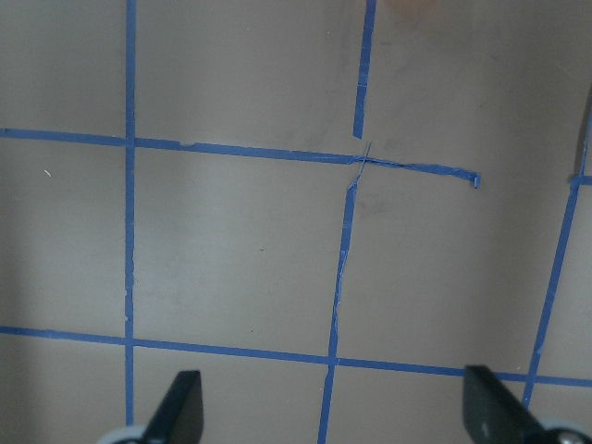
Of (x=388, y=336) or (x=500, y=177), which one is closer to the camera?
(x=500, y=177)

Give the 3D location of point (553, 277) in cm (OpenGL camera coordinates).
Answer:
(28.6, -6.0, -47.8)

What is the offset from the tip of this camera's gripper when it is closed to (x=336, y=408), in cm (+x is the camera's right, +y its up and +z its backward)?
(3.5, -16.8, -36.3)

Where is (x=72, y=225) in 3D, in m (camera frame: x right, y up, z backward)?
(-0.255, -0.002, -0.488)

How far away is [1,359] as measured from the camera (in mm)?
527

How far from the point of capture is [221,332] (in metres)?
0.51

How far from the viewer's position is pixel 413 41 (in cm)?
43.3

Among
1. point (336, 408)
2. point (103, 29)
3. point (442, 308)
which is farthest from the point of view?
point (336, 408)

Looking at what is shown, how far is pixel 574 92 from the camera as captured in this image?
1.431 ft

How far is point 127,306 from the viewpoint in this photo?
1.660 feet

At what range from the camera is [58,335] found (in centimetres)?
51.8

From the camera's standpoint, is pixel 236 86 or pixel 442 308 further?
pixel 442 308

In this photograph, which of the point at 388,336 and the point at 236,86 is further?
the point at 388,336

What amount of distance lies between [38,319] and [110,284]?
104 mm

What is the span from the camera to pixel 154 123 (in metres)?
0.46

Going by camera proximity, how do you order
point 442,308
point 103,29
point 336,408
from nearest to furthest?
point 103,29
point 442,308
point 336,408

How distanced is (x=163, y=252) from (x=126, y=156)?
0.11 meters

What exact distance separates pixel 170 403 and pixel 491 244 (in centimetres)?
43.2

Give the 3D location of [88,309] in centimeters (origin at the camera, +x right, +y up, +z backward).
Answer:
(-24.8, -10.2, -50.9)

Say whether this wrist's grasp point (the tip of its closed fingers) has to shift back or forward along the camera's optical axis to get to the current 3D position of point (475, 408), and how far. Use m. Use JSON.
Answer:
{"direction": "back", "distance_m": 0.025}

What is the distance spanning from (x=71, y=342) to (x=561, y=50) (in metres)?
0.63

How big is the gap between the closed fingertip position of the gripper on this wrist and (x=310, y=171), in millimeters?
325

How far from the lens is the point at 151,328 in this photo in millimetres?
511

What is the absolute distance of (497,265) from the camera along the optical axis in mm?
478

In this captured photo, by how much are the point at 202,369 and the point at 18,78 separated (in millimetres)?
384

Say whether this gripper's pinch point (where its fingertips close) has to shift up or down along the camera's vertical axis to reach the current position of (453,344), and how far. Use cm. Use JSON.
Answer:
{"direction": "down", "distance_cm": 8.3}

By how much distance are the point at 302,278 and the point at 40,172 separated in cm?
31.6
